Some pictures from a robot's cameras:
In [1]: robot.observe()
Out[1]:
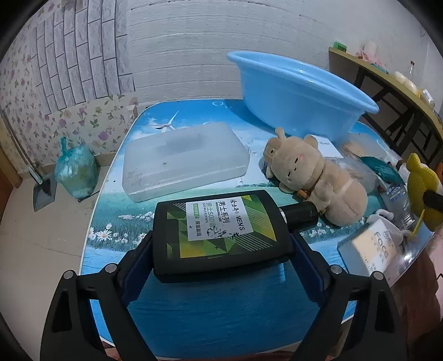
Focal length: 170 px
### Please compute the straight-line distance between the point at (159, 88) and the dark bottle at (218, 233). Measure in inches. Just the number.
29.5

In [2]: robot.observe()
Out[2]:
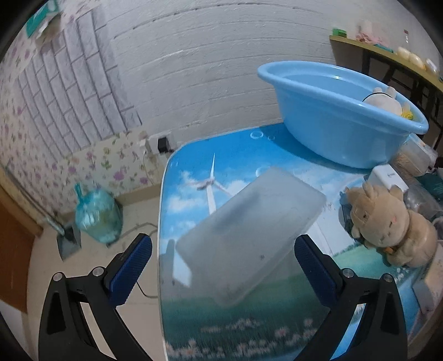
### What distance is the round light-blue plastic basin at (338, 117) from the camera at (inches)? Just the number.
4.6

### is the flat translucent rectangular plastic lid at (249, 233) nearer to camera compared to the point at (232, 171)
Yes

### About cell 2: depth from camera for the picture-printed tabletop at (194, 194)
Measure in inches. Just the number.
7.3

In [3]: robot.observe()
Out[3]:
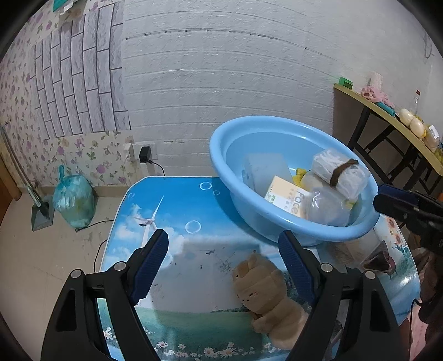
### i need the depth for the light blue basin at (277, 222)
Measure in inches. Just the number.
5.0

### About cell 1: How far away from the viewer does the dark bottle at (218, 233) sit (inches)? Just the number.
3.7

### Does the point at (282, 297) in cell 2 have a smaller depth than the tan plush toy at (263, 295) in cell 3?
Yes

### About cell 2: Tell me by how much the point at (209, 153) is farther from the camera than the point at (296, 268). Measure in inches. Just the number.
4.6

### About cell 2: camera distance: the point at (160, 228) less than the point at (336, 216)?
No

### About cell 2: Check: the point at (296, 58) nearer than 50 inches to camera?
Yes

